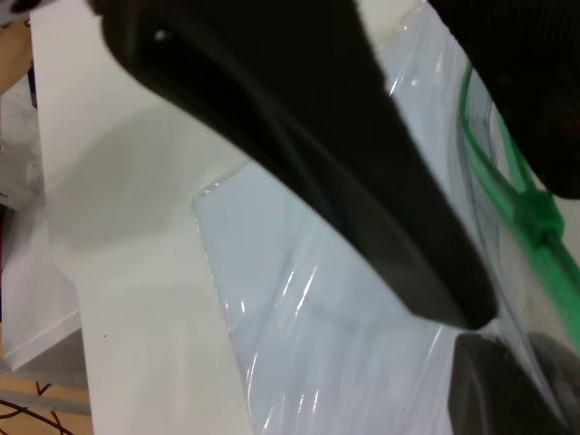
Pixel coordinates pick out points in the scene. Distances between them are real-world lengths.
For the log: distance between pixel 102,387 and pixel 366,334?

~19.2 cm

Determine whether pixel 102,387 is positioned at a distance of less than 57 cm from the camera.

yes

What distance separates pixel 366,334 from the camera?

~28.8 cm

